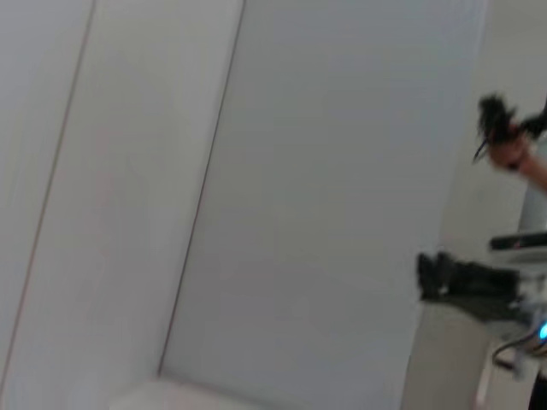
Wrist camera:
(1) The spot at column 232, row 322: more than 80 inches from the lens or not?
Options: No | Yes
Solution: No
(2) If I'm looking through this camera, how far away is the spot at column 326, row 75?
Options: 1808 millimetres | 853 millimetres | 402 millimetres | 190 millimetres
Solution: 853 millimetres
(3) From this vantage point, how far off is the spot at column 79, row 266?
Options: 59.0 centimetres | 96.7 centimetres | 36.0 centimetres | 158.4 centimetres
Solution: 59.0 centimetres
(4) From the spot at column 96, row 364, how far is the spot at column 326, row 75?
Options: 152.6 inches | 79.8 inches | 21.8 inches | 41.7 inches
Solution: 21.8 inches
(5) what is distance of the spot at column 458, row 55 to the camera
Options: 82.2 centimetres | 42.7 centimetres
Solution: 82.2 centimetres
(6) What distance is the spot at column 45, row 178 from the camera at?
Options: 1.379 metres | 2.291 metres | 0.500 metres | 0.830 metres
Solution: 0.500 metres
